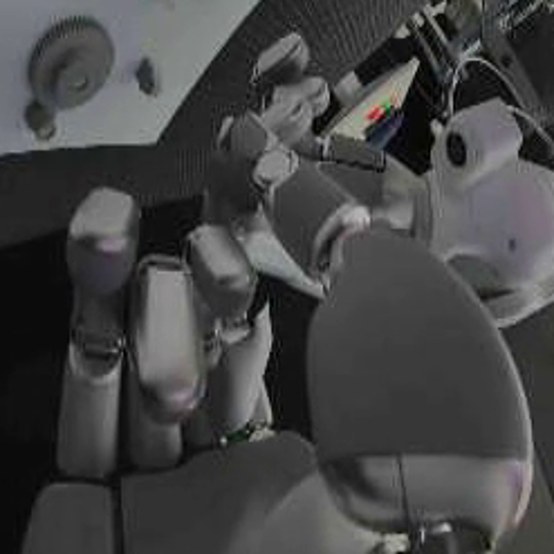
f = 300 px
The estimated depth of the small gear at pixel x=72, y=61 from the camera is 14.3 cm.
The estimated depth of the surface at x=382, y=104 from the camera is 135.2 cm.
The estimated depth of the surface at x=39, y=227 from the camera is 28.6 cm.
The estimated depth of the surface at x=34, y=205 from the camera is 25.0 cm.
